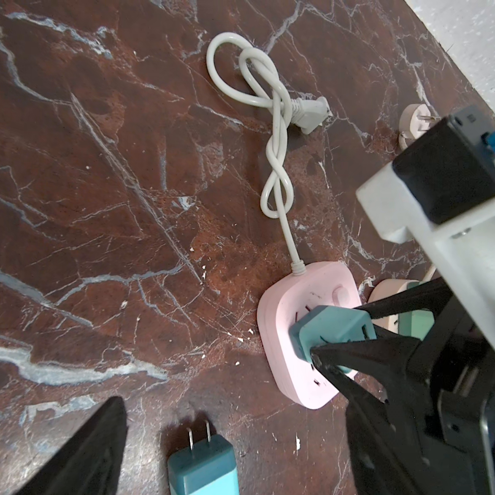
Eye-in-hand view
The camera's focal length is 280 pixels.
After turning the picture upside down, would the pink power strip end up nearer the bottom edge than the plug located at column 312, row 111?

no

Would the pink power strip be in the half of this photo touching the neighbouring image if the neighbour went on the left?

no

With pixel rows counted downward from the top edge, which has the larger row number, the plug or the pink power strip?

the pink power strip

